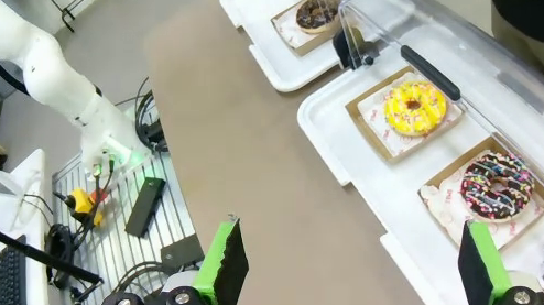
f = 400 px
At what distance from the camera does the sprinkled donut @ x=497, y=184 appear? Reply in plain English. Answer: Roughly 46.7 centimetres from the viewpoint.
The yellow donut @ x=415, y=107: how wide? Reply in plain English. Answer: That'd be about 9.3 centimetres.
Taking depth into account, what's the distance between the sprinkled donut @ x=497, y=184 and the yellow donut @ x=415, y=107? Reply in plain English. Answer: Best guess: 17.6 centimetres.
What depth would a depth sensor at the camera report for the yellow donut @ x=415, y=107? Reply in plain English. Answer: It's roughly 58.8 centimetres from the lens.
